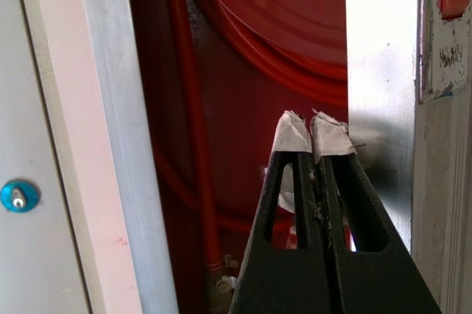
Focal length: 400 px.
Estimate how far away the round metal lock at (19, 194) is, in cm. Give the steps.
Actual span: about 4.7 cm
Endpoints: (19, 180), (19, 212)
Span in pixels = 212 - 180 = 32 px
Depth = focal length * actual span / span in pixels = 400 * 4.7 / 32 = 58.8 cm
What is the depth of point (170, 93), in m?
0.475
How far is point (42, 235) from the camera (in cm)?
59.2
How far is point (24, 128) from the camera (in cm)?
55.4
